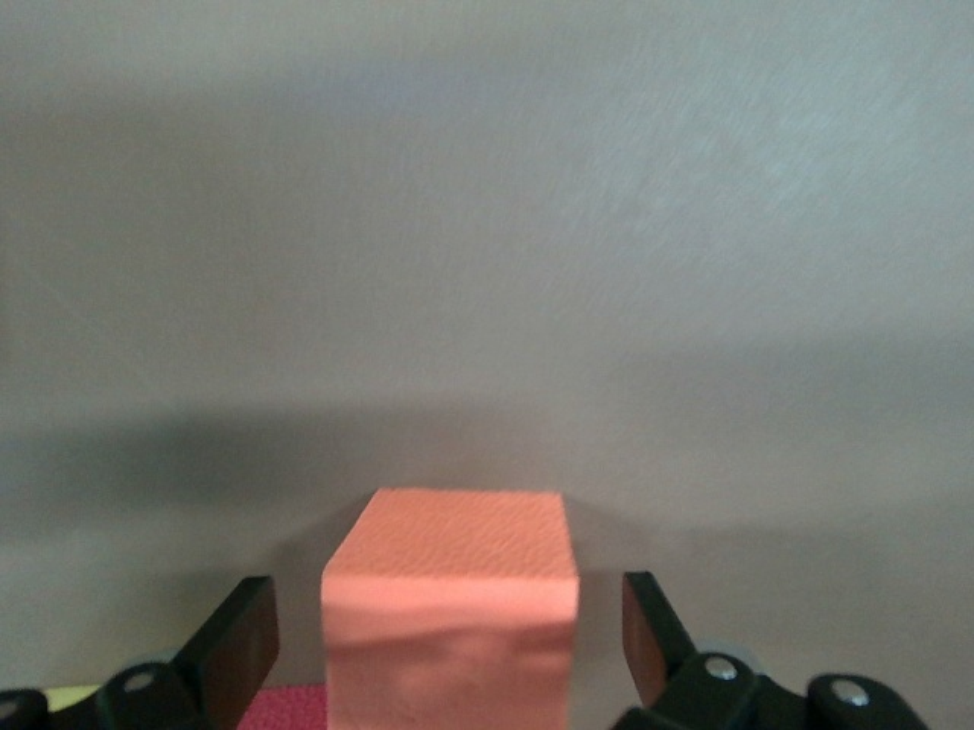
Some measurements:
What's the distance from the claw tips to the orange block @ 452,616? Tell me briefly. About 1.2 in straight-line.
